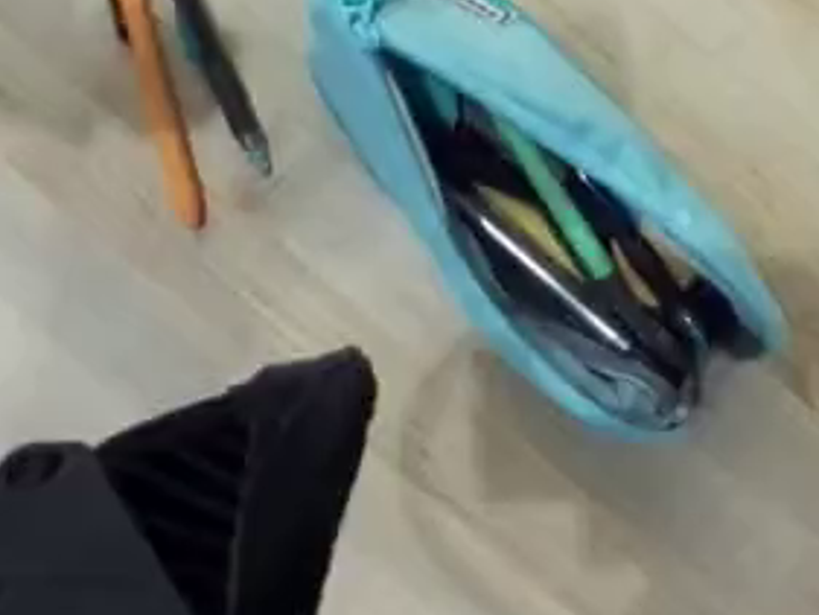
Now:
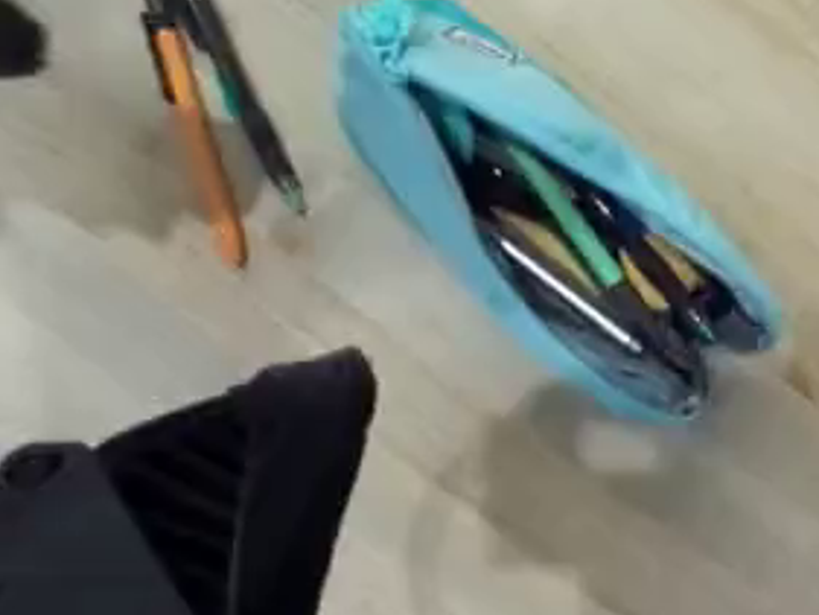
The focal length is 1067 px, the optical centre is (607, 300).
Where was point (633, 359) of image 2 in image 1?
[620, 360]
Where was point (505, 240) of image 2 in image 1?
[487, 220]
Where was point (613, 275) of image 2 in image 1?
[602, 267]
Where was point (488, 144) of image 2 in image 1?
[472, 113]
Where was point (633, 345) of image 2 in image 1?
[621, 342]
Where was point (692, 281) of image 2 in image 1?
[686, 279]
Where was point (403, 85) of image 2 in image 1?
[374, 53]
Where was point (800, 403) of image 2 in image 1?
[797, 409]
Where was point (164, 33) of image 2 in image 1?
out of view
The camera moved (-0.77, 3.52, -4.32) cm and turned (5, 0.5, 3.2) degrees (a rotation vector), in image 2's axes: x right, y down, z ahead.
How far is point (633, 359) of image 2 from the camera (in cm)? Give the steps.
In image 1: (620, 360)
Lens distortion: small
Without the rotation = (620, 360) rotated by (-5, -0.5, -3.2) degrees = (617, 453)
Parallax in y = 453 - 359 = 94 px
Pixels from centre = 453 - 300 = 153 px
Depth = (focal length · move down - pixels from centre · move ahead) / parallax = (1067 · 3.52 - 153 · (-4.32)) / 94 = (3755.84 - (-660.96)) / 94 = 4416.8 / 94 = 47.0 cm
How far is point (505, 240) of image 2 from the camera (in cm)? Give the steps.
In image 1: (487, 220)
Lens distortion: small
Without the rotation = (487, 220) rotated by (-5, -0.5, -3.2) degrees = (476, 320)
Parallax in y = 320 - 240 = 80 px
Pixels from centre = 320 - 300 = 20 px
Depth = (focal length · move down - pixels from centre · move ahead) / parallax = (1067 · 3.52 - 20 · (-4.32)) / 80 = (3755.84 - (-86.4)) / 80 = 3842.24 / 80 = 48.0 cm
